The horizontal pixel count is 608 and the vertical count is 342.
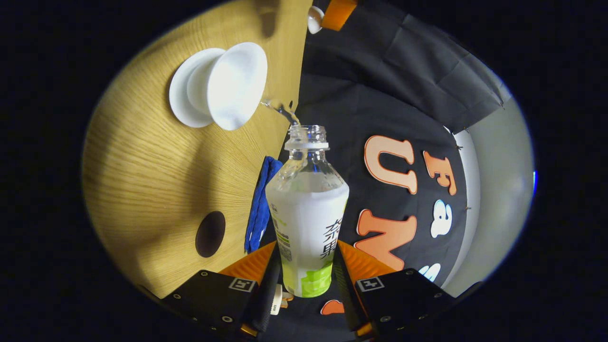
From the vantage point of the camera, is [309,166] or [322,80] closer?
[309,166]

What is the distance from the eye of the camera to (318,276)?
0.11m

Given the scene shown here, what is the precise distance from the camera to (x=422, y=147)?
619 mm

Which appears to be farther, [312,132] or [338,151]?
[338,151]

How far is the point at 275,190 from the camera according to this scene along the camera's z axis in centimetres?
8.5

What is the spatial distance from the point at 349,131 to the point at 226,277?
2.083 ft

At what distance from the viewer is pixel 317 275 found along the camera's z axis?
105mm

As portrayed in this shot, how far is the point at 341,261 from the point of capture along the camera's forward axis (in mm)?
93

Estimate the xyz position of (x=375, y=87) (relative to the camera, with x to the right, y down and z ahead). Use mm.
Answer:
(359, -502, 589)

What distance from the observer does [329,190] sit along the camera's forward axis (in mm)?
84

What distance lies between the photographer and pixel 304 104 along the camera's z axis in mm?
599

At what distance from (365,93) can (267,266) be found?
2.501ft

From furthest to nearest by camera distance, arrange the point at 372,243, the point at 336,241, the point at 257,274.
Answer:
the point at 372,243 > the point at 336,241 > the point at 257,274

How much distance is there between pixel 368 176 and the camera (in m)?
0.55

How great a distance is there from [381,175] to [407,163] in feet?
0.63

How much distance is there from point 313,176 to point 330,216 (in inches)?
1.15

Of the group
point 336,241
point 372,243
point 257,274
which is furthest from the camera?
point 372,243

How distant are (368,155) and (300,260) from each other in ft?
1.84

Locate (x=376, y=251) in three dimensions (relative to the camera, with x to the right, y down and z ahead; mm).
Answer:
(280, 337, 476)

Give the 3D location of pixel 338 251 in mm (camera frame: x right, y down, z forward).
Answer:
(28, 73, 110)

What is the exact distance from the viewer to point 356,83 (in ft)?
1.94

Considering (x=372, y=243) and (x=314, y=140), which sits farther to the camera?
(x=372, y=243)

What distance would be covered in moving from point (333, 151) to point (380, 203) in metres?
0.29
